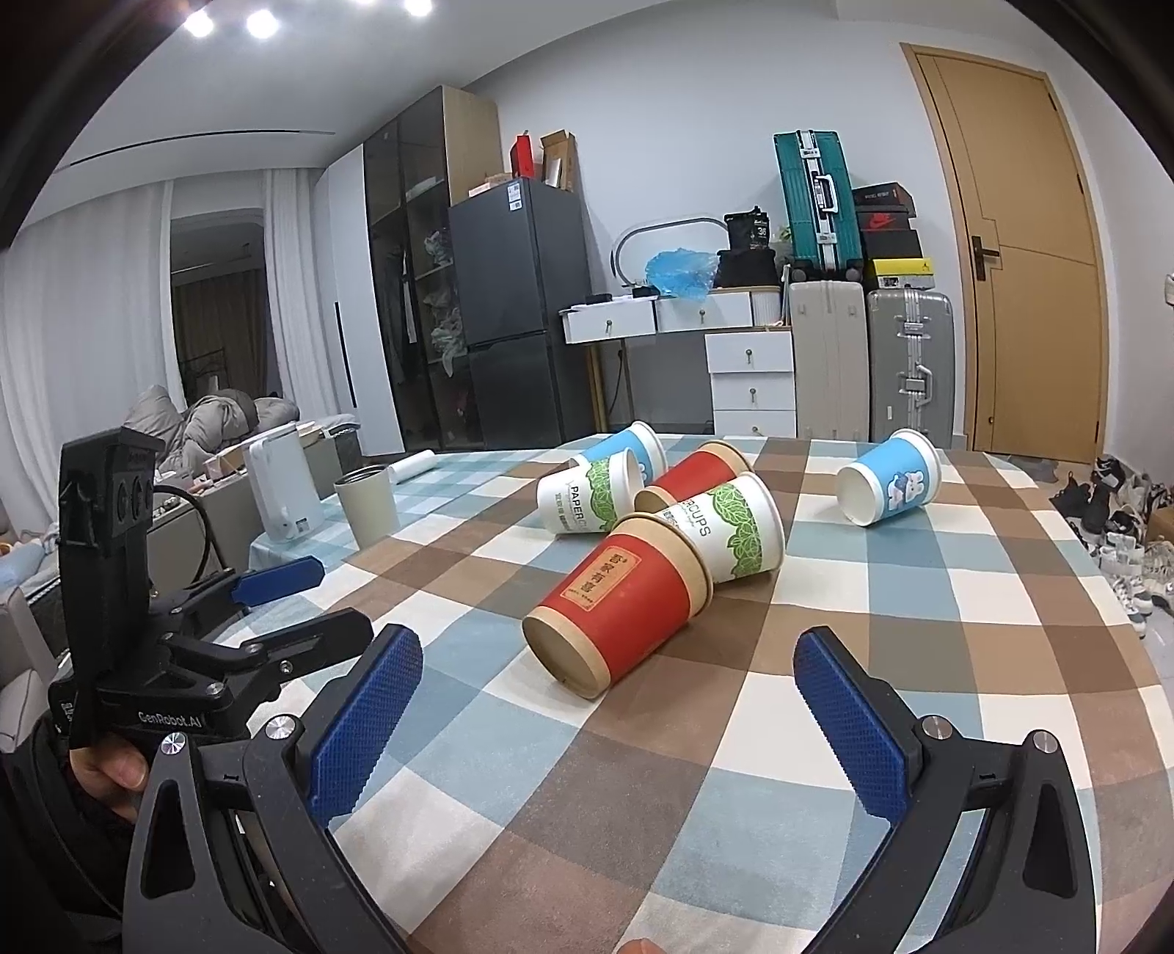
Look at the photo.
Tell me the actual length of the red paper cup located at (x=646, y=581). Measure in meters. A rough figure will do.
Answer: 0.10 m
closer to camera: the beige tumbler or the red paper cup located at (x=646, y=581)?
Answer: The red paper cup
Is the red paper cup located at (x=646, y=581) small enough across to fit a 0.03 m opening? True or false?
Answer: False
